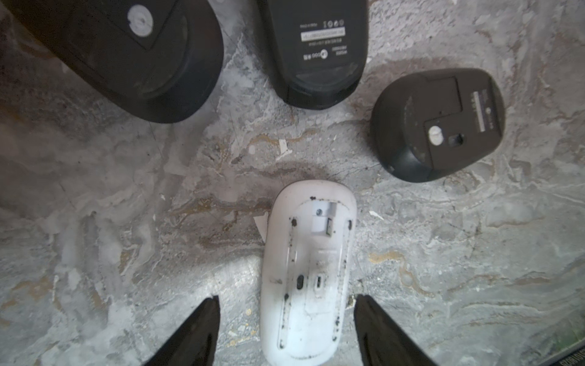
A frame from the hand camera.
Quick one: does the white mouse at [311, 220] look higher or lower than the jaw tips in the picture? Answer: higher
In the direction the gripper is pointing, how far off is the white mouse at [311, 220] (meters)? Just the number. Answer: 0.032
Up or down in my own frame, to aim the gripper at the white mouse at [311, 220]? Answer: up
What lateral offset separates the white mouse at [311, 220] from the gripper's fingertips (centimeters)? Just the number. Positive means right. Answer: 1.4
